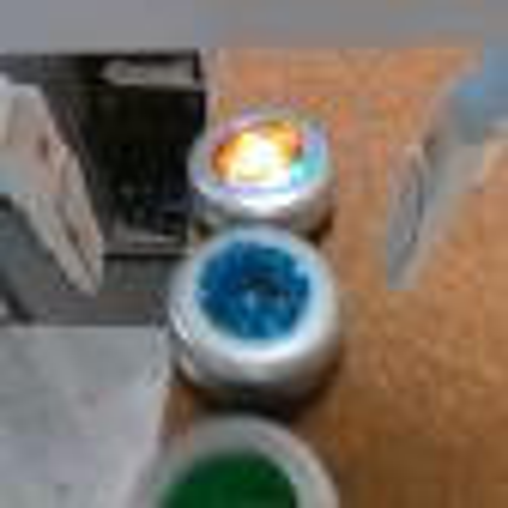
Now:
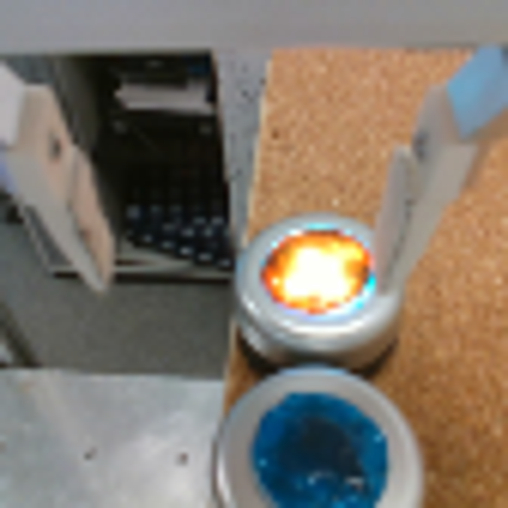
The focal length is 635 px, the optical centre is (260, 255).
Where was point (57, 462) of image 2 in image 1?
[53, 406]
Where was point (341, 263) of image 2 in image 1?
[279, 146]
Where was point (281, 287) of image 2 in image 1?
[227, 168]
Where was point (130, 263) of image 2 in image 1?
[122, 243]
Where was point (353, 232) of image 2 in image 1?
[292, 124]
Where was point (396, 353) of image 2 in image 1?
[332, 229]
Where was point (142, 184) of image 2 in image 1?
[133, 163]
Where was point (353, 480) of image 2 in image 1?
[280, 304]
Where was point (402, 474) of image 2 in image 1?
[322, 300]
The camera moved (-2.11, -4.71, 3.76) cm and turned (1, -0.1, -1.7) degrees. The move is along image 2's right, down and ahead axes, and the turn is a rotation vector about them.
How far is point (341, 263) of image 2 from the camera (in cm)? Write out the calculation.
Match in image 1: (279, 146)
Lens distortion: small
Without the rotation = (279, 146) rotated by (-1, 0.1, 1.7) degrees = (283, 158)
Disparity in y = 158 − 263 = -105 px
Pixels from centre = 158 − 255 = -97 px
Depth = (focal length × move down − pixels from centre × move ahead) / disparity = (635 × (-4.71) − (-97) × 3.76) / (-105) = (-2990.85 − (-364.72)) / (-105) = -2626.13 / (-105) = 25.0 cm
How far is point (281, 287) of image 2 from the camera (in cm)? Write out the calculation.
Match in image 1: (227, 168)
Lens distortion: small
Without the rotation = (227, 168) rotated by (-1, 0.1, 1.7) degrees = (231, 178)
Disparity in y = 178 − 287 = -109 px
Pixels from centre = 178 − 255 = -77 px
Depth = (focal length × move down − pixels from centre × move ahead) / disparity = (635 × (-4.71) − (-77) × 3.76) / (-109) = (-2990.85 − (-289.52)) / (-109) = -2701.33 / (-109) = 24.8 cm
